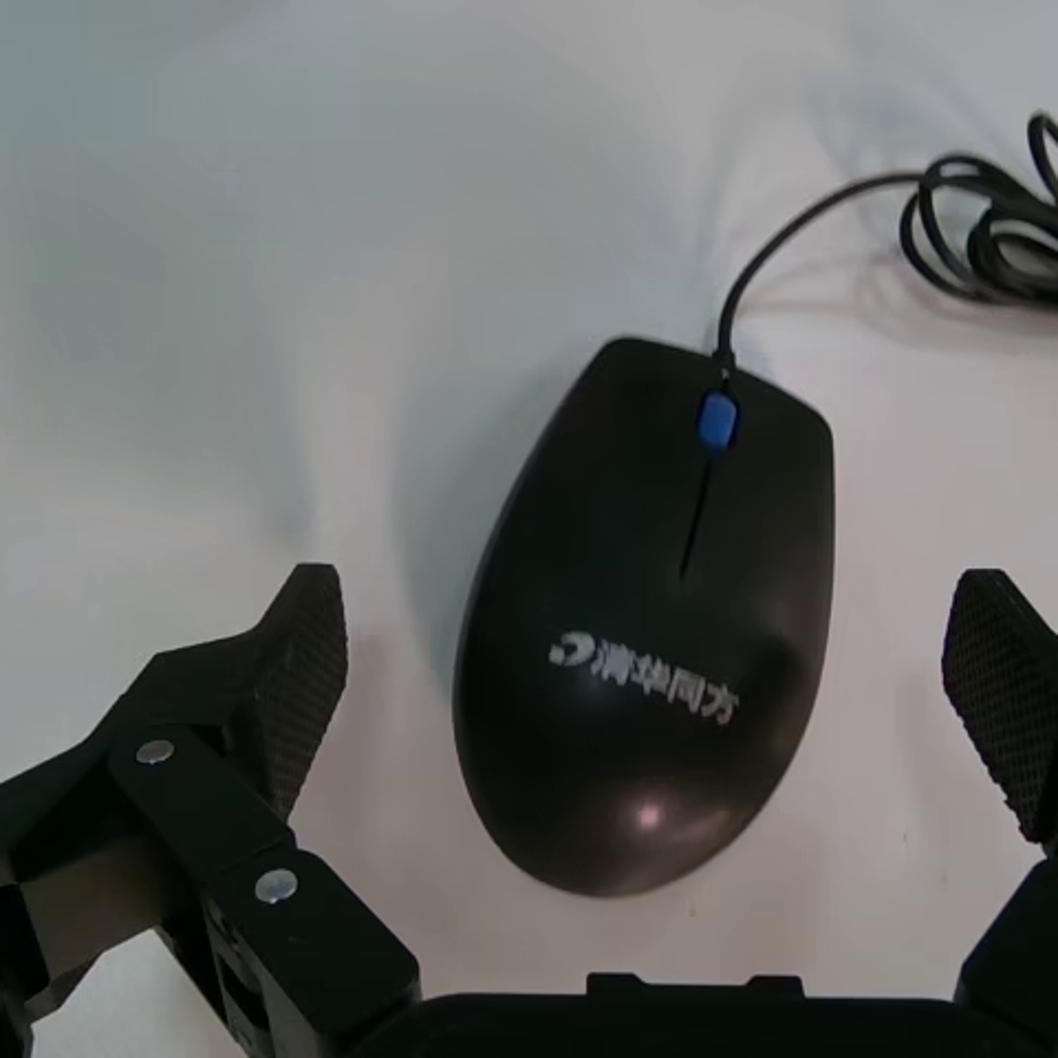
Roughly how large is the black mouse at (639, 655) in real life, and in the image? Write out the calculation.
Physical span ≈ 10.6 cm
Edge pixels: (581, 891), (713, 363)
Apparent span = √((713 − 581)² + (891 − 363)²) = 544 px
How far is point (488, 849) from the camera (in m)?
0.173
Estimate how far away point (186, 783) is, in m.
0.092
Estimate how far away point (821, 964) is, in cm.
17.8
